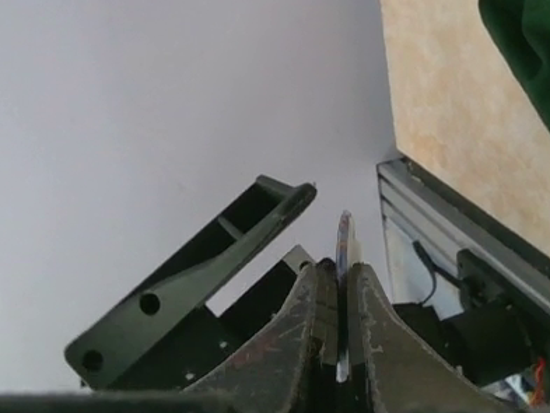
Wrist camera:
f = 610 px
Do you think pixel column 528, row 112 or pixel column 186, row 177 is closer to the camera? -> pixel column 528, row 112
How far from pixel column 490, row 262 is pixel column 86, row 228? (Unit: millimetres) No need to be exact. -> 432
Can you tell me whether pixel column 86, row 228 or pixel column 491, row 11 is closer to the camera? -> pixel column 491, row 11
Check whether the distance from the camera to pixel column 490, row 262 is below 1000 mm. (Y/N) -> Y
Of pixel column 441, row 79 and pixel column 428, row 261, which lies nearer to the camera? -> pixel column 441, row 79
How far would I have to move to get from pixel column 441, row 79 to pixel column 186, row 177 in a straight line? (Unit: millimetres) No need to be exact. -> 312
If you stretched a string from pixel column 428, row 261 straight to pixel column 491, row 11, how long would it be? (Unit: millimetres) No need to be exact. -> 354
